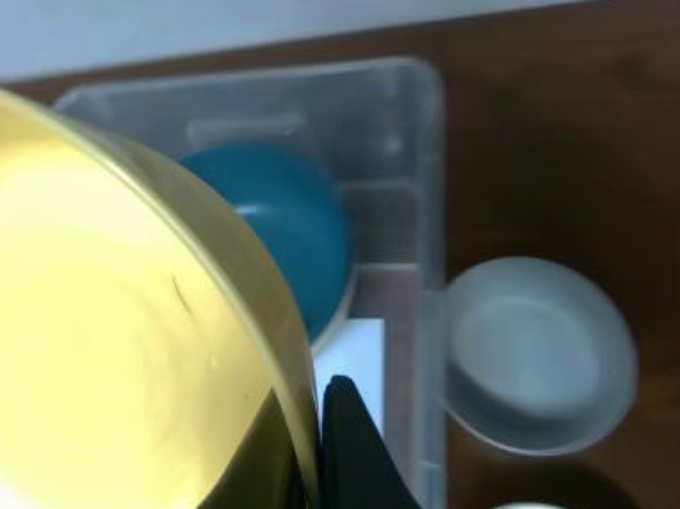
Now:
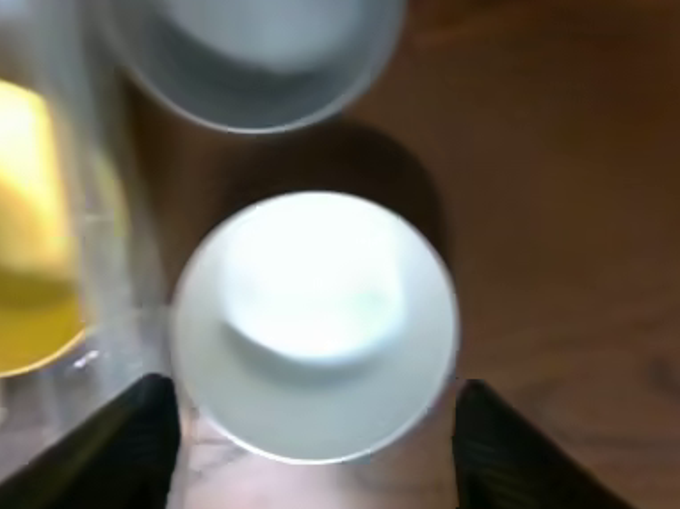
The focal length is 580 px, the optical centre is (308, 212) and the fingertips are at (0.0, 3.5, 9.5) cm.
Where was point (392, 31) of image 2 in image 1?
[624, 400]
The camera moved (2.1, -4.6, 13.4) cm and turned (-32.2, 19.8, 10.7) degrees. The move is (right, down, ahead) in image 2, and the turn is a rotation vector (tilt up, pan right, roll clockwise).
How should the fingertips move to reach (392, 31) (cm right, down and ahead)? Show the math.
Match in image 1: (624, 400)
Lens distortion: small
Without the rotation = (624, 400) rotated by (32.2, -19.8, -10.7) degrees = (391, 23)
Disparity in y = 23 - 31 = -8 px, too small to triangulate
Depth ≈ 26.8 cm
Right of the camera = (x - centre x) × depth / focal length = (392 - 308) × 26.8 / 580 = 3.9 cm
Down from the camera = (y - centre y) × depth / focal length = (31 - 212) × 26.8 / 580 = -8.4 cm
From the fingertips = (right, down, depth) - fingertips = (3.9, -8.4, 26.8) - (0.0, 3.5, 9.5) = (3.9, -11.9, 17.3) cm
Between the fingers? no
